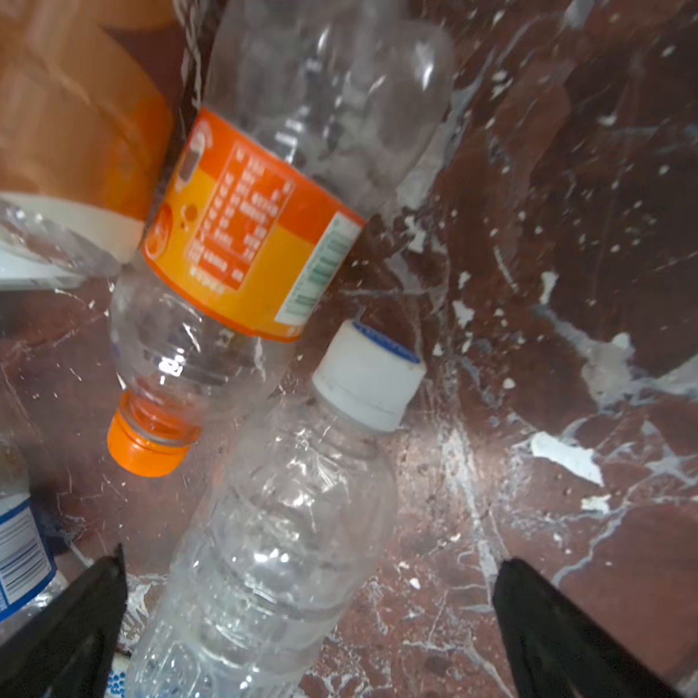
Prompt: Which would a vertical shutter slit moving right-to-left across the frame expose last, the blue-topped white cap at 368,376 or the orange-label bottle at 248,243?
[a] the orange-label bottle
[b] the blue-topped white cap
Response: a

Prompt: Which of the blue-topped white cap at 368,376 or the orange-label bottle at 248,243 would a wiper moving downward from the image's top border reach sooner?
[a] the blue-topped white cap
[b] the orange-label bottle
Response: b

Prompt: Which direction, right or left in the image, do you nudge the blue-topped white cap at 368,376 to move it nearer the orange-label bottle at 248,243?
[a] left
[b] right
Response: a

